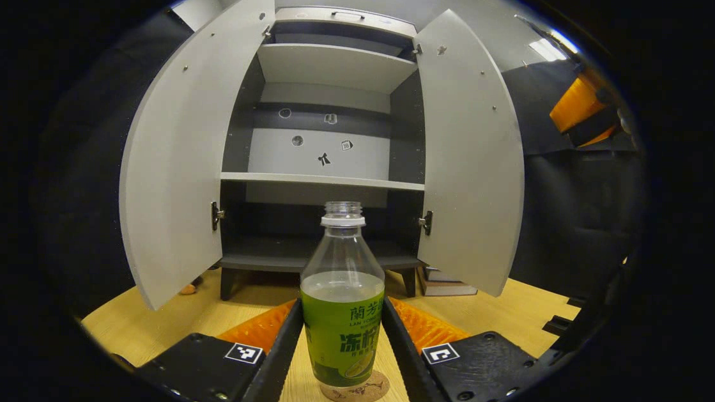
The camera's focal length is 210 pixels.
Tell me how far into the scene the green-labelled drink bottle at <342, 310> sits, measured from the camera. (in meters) approximately 0.101 meters
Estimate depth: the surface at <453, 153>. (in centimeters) approximately 36.6 centimeters
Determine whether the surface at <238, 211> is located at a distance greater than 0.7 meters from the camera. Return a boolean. false
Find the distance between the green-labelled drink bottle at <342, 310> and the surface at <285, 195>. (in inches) approximately 20.9 inches
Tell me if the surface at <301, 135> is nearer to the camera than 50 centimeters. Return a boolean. false
